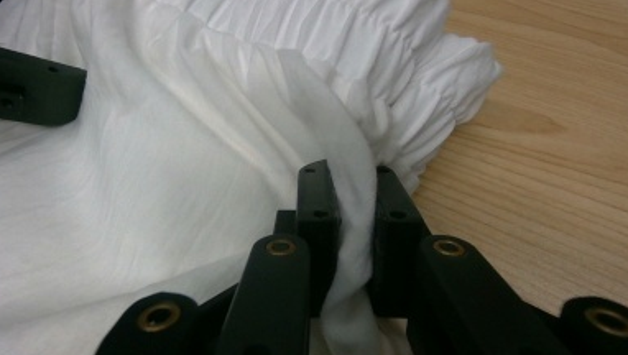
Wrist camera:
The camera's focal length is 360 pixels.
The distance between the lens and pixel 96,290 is 8.7 cm.
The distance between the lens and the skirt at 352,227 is 7.9 cm.
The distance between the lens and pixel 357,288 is 7.6 cm.
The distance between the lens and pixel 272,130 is 10.0 cm.
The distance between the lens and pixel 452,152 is 12.3 cm.
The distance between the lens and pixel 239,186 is 9.4 cm.
